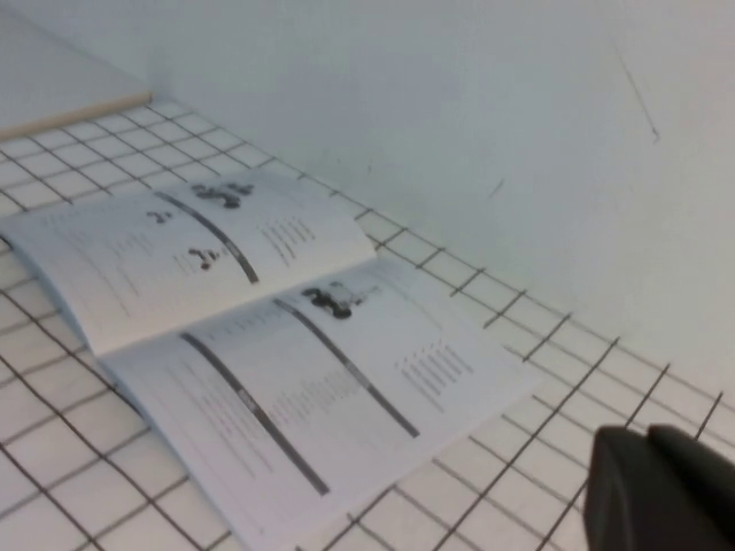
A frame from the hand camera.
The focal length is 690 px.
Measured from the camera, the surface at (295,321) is 56 centimeters away.
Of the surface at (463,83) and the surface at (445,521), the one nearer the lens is the surface at (445,521).
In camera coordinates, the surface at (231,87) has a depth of 81 centimeters.
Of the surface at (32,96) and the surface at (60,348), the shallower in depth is the surface at (60,348).
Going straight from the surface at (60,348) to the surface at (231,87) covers 42 centimeters.
